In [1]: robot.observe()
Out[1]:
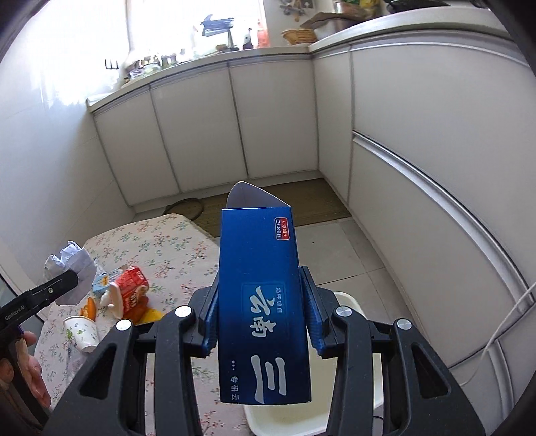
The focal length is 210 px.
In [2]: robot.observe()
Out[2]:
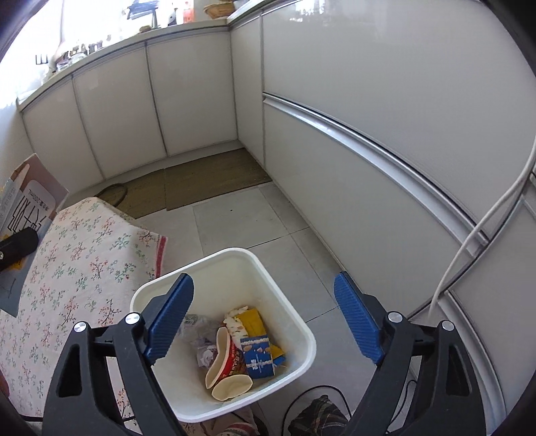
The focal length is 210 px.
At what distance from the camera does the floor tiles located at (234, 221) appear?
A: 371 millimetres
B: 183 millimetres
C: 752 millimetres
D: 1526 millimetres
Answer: C
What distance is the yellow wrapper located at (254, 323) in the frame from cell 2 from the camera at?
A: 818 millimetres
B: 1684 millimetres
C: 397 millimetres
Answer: C
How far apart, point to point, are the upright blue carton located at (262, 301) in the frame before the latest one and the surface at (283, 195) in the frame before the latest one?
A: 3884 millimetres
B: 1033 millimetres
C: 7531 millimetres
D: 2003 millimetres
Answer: B
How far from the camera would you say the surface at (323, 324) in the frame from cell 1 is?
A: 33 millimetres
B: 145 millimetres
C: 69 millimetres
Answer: C
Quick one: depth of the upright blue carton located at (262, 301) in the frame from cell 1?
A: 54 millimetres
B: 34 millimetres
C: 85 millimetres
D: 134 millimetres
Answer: C
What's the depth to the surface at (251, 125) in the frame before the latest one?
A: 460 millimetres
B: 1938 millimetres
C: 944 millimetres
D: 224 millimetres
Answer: C
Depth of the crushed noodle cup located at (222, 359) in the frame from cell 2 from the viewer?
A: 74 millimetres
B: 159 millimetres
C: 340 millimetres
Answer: C
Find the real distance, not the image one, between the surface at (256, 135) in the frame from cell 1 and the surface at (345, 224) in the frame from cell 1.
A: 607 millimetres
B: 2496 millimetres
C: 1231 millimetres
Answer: A
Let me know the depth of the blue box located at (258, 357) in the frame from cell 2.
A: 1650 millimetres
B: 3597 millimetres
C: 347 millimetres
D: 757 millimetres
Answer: C
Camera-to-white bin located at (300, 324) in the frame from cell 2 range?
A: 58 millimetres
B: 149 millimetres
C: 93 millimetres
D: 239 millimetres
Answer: D
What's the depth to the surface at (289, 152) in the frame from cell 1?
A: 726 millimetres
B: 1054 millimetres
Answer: B
